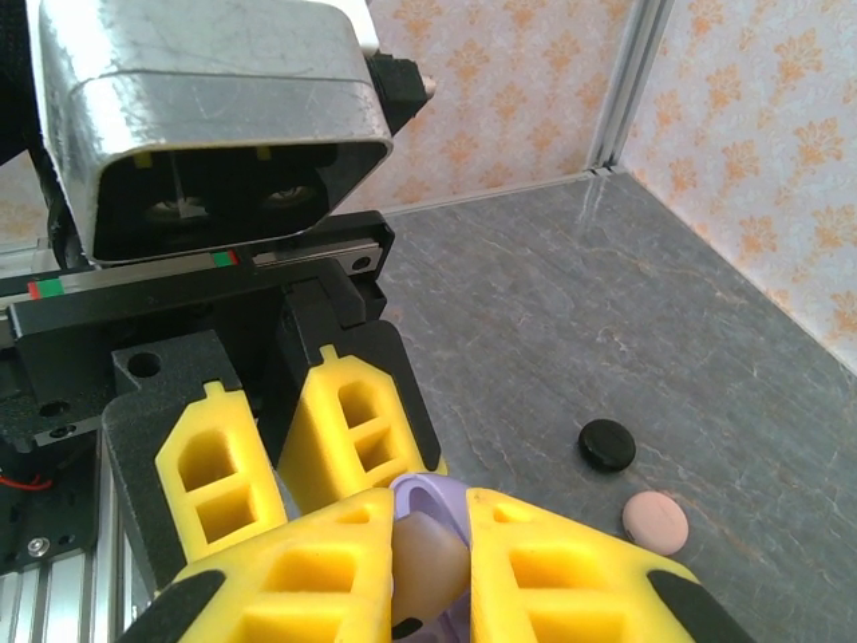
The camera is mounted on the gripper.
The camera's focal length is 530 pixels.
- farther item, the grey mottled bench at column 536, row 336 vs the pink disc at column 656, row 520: the grey mottled bench
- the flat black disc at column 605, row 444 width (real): 48 mm
